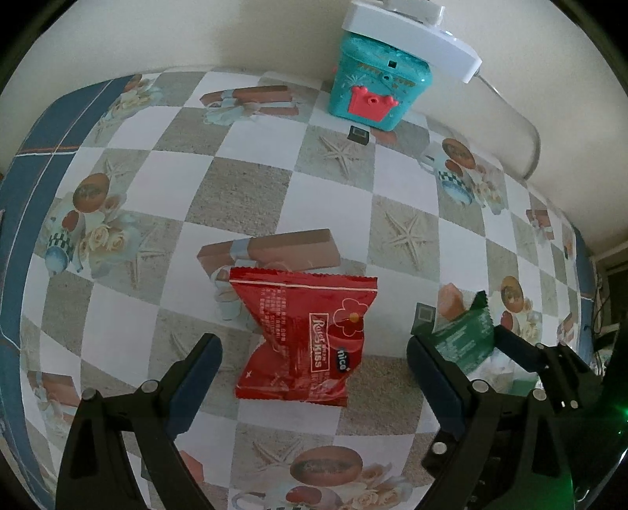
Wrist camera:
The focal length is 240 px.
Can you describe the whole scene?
A table with a checked, patterned cloth is seen from above, with a red packet lying near the middle and a green packet at the right. A teal box with a red crown shape on its front stands at the far edge beneath a white object. Black gripper parts reach in from the bottom of the view.

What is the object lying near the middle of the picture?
A red snack packet

Depth to the red snack packet located at (x=302, y=337), please. Report lengths in centimetres.
10.7

What distance is the checked tablecloth located at (x=251, y=188) from the camera at, in centimetres?
16.8

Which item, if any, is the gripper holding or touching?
The green packet, at its right jaw

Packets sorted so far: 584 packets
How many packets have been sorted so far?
So far, 584 packets have been sorted.

For the green packet located at (x=466, y=341) and the red crown located at (x=371, y=108), which is farther from the camera?
red crown

